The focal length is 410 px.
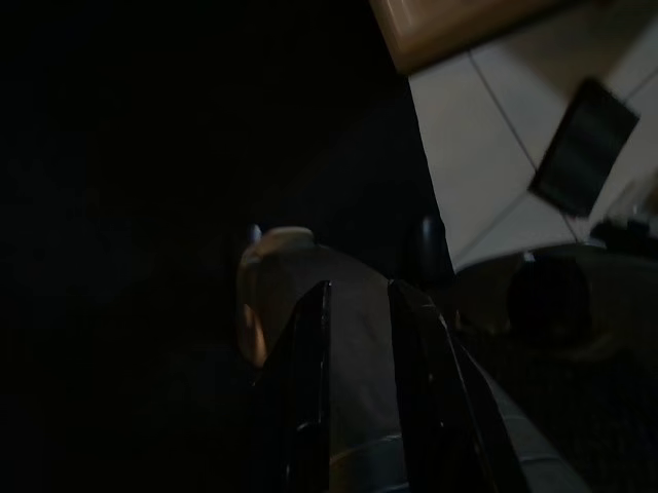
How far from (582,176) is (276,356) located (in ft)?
2.821

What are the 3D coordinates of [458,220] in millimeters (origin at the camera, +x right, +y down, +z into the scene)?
(223, -43, 711)

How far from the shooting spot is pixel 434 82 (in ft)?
2.155

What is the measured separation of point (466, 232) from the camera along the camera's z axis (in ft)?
2.370

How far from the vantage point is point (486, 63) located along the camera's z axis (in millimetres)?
688

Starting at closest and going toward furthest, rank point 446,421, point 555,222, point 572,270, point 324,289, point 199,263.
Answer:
point 446,421
point 324,289
point 572,270
point 199,263
point 555,222

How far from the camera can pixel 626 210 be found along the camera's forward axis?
0.809 meters

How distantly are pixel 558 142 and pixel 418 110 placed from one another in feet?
0.970

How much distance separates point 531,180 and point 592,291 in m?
0.498

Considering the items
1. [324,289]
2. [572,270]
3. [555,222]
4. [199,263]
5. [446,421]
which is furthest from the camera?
[555,222]

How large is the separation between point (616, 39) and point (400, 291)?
3.183 ft

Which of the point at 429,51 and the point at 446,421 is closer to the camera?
the point at 446,421

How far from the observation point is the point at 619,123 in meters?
0.790

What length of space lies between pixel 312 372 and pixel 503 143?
0.744 m

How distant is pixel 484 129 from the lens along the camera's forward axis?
2.310 ft

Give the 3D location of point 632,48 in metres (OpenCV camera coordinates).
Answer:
(0.599, -0.387, 0.807)

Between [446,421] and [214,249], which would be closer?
[446,421]

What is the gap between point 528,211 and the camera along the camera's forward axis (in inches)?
30.05

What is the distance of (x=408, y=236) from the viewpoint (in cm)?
68.3

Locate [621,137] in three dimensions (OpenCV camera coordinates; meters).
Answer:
(0.569, -0.210, 0.794)

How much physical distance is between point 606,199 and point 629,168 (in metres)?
0.082

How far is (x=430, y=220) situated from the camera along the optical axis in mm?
682

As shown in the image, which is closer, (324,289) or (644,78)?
(324,289)
